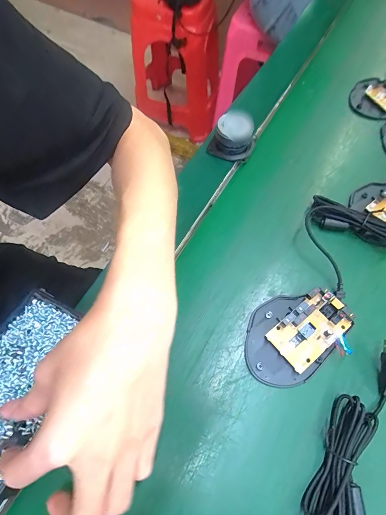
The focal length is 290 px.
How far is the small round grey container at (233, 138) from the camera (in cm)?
33.1
